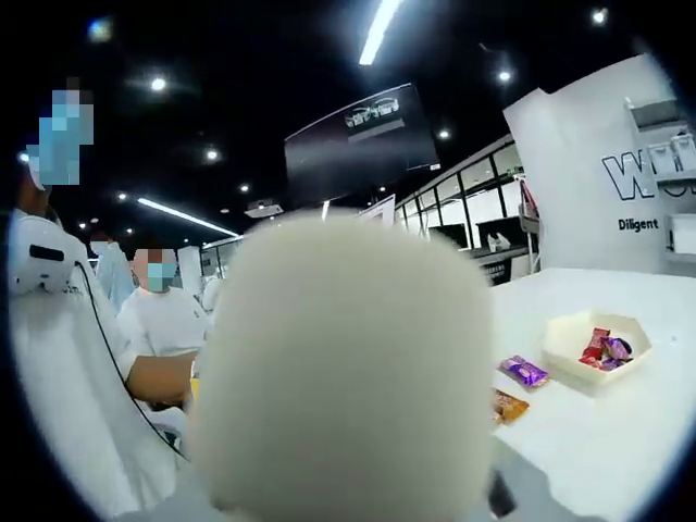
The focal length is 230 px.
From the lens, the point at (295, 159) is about 0.84 meters away.
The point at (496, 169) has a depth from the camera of 2.96 meters.
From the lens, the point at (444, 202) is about 4.43 meters away.
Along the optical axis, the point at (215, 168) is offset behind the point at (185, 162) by 0.46 meters.
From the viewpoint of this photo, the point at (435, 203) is 4.59 meters away.
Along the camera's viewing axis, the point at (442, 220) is 4.56 meters out.
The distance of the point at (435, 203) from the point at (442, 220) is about 0.39 meters.
